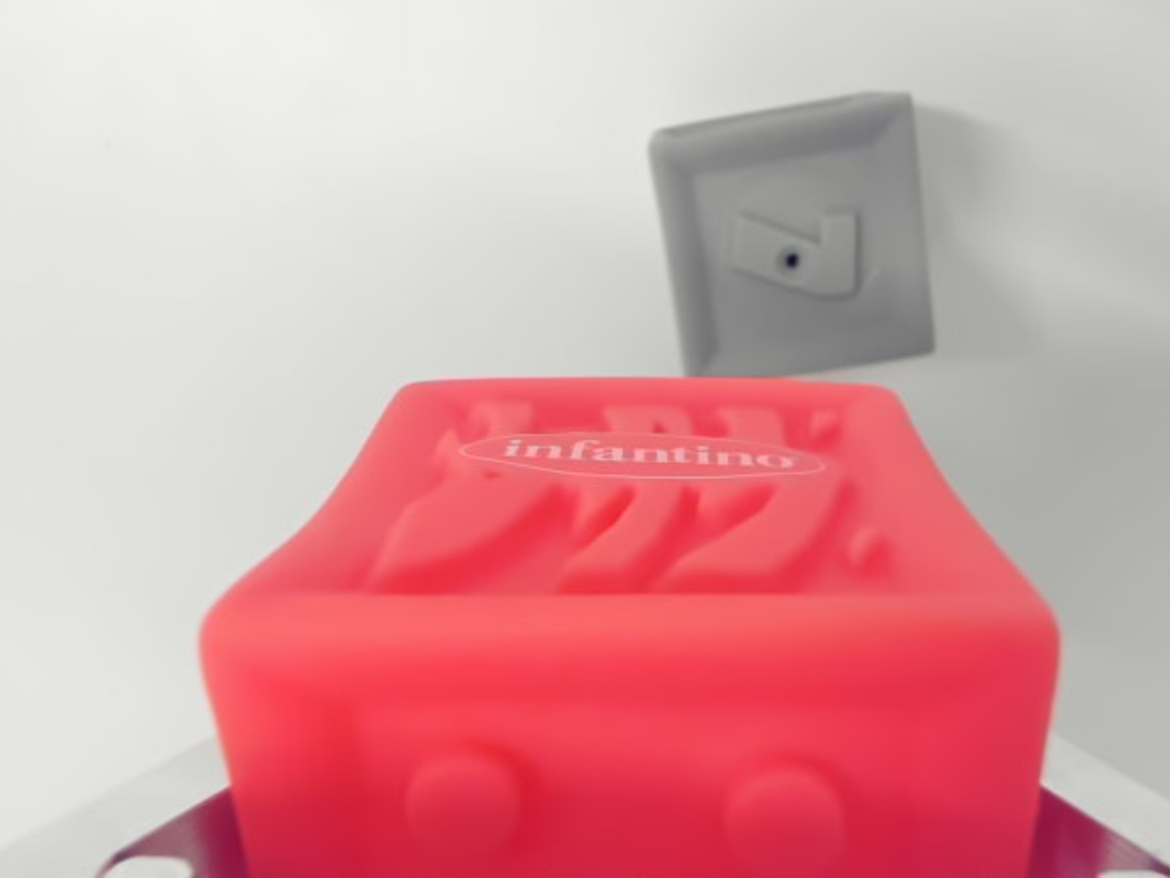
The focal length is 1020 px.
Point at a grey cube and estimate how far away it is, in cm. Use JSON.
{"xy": [791, 209], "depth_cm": 21.7}
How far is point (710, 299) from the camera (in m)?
0.223
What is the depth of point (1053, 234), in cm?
26.4
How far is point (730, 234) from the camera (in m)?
0.219
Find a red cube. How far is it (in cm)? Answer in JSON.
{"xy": [777, 720], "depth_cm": 7.0}
